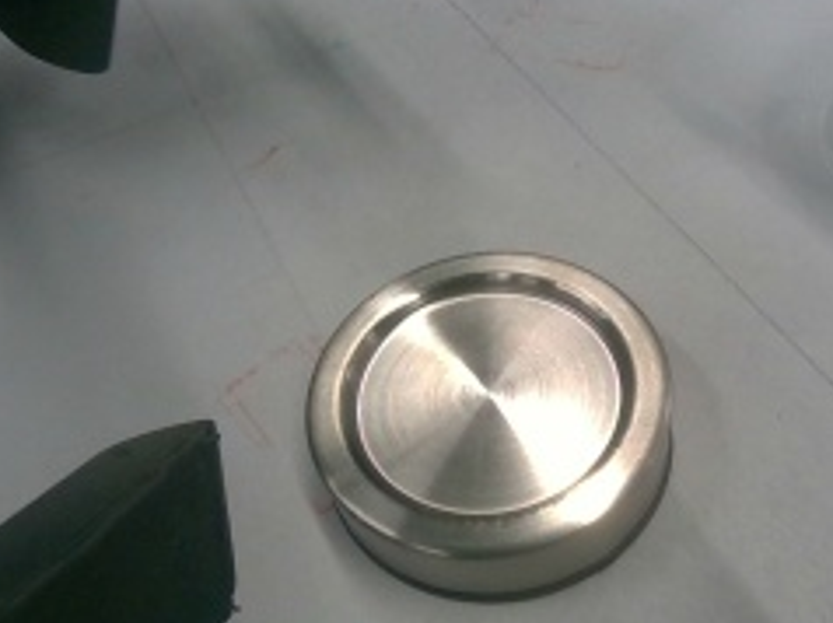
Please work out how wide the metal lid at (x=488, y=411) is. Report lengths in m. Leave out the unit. 0.068
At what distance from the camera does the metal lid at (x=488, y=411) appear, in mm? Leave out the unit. 147
